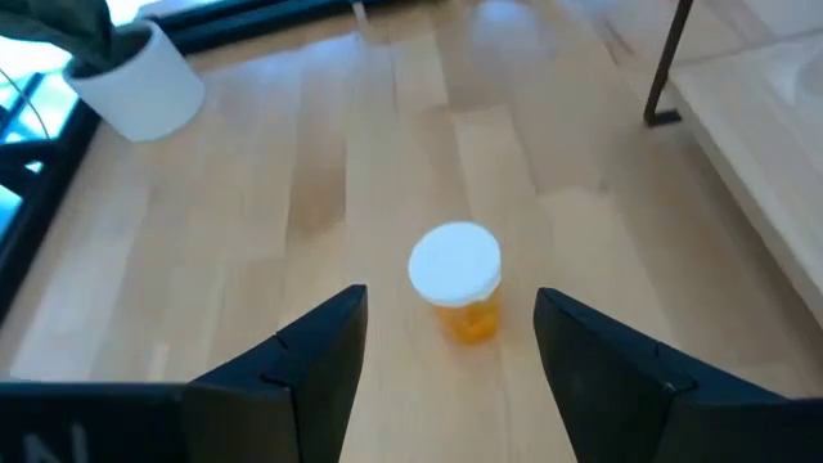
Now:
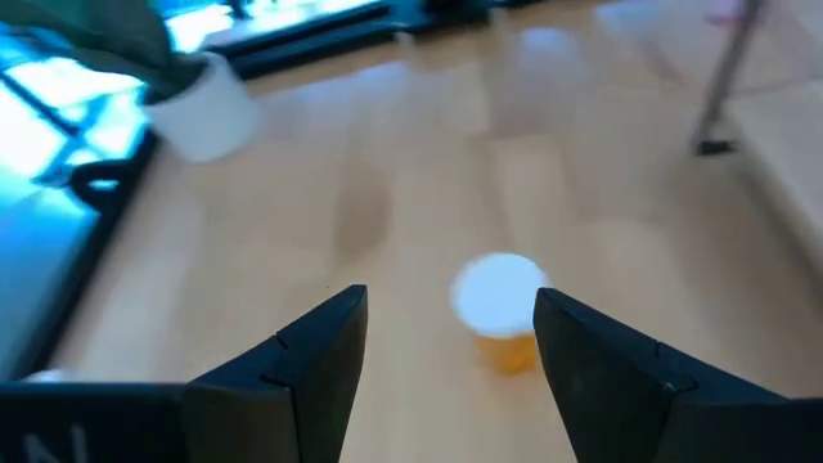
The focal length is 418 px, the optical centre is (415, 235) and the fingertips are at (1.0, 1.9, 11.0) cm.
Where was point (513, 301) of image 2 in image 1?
[469, 270]
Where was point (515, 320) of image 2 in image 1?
[469, 288]
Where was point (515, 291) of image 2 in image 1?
[470, 261]
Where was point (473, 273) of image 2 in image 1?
[428, 243]
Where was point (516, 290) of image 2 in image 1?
[472, 260]
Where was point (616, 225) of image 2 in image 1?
[571, 195]
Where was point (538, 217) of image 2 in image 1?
[495, 189]
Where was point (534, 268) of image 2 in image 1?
[489, 237]
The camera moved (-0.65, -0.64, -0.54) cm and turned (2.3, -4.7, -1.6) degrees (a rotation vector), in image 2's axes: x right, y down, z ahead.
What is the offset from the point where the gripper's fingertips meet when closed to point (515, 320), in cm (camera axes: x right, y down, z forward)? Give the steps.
Same point in image 1: (469, 288)
Lens distortion: small
Corrected for the turn = (469, 288) rotated by (-2.3, 4.7, 1.6) degrees = (503, 308)
Parallax in x = 503 − 515 = -12 px
Pixels from centre = 503 − 415 = 88 px
Depth = (focal length × move right − pixels from centre × move ahead) / parallax = (418 × (-0.65) − 88 × (-0.54)) / (-12) = (-271.7 − (-47.52)) / (-12) = -224.18 / (-12) = 18.7 cm
Right of the camera = (x − centre x) × depth / focal length = (515 − 415) × 18.7 / 418 = 4.5 cm
Down from the camera = (y − centre y) × depth / focal length = (320 − 235) × 18.7 / 418 = 3.8 cm
From the fingertips = (right, down, depth) − fingertips = (4.5, 3.8, 18.7) − (1.0, 1.9, 11.0) = (3.5, 1.9, 7.7) cm
If I closed now, would that point be between the fingertips? no
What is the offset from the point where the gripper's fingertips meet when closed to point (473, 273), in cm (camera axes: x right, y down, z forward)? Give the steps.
Same point in image 1: (428, 243)
Lens distortion: small
Corrected for the turn = (428, 243) rotated by (-2.3, 4.7, 1.6) degrees = (462, 261)
Parallax in y = 261 − 273 = -12 px
Pixels from centre = 261 − 235 = 26 px
Depth = (focal length × move down − pixels from centre × move ahead) / parallax = (418 × (-0.64) − 26 × (-0.54)) / (-12) = (-267.52 − (-14.04)) / (-12) = -253.48 / (-12) = 21.1 cm
Right of the camera = (x − centre x) × depth / focal length = (473 − 415) × 21.1 / 418 = 2.9 cm
Down from the camera = (y − centre y) × depth / focal length = (273 − 235) × 21.1 / 418 = 1.9 cm
From the fingertips = (right, down, depth) − fingertips = (2.9, 1.9, 21.1) − (1.0, 1.9, 11.0) = (1.9, 0.0, 10.1) cm
If I closed now, would that point be between the fingertips? no
